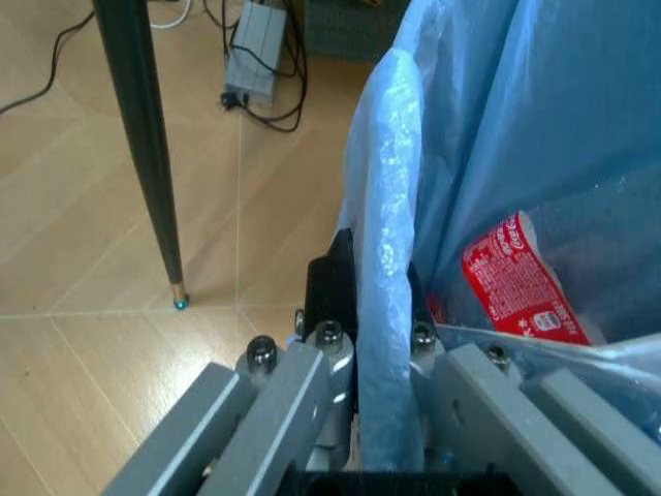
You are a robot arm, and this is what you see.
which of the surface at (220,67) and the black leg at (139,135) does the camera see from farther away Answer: The surface at (220,67).
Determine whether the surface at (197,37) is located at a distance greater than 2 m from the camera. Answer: No.
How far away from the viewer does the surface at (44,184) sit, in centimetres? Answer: About 79.4 cm.
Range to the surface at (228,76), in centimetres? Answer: About 92.8 cm.
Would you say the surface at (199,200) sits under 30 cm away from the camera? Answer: No.
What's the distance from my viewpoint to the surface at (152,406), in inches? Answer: About 27.1 in.
